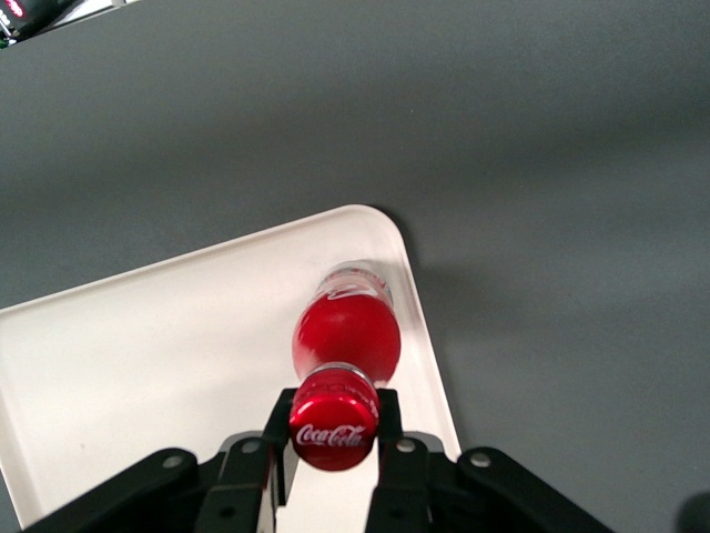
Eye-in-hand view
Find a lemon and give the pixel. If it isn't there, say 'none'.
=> none
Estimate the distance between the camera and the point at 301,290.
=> 315 mm
